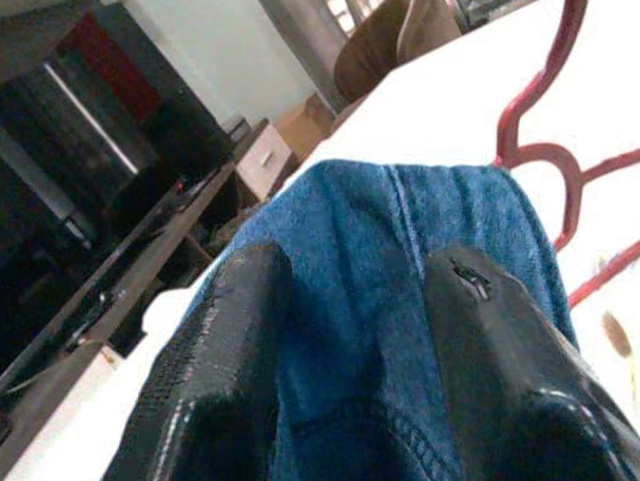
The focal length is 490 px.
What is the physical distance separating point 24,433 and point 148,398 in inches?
53.14

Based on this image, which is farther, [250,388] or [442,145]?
[442,145]

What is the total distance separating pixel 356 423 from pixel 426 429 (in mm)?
16

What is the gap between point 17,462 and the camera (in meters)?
1.110

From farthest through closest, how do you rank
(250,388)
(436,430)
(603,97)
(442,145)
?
(442,145) → (603,97) → (436,430) → (250,388)

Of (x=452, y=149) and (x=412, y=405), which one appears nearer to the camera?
(x=412, y=405)

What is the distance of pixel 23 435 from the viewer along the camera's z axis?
1.139 meters

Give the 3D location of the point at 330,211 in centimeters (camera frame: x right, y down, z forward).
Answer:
(0.3, -0.7, 11.8)

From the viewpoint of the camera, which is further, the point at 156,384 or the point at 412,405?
the point at 412,405

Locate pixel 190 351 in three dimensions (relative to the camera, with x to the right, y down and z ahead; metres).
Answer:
(-0.018, 0.015, 0.065)

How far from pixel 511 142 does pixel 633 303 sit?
0.342 feet

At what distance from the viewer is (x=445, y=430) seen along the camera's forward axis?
4.04 inches

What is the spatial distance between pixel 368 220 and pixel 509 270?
0.034 m

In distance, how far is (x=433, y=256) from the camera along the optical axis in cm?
9.7

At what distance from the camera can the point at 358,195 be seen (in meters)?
0.118

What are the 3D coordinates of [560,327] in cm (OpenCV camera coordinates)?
(5.3, 1.9, 10.8)

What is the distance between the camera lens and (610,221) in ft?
0.926

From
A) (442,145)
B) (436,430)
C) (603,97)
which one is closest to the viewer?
(436,430)

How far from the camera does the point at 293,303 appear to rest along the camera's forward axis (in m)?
0.111

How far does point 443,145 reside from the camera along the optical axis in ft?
1.880

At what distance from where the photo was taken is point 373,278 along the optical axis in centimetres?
11.4

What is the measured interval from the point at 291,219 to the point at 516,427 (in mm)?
71

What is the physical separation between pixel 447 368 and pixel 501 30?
833 mm
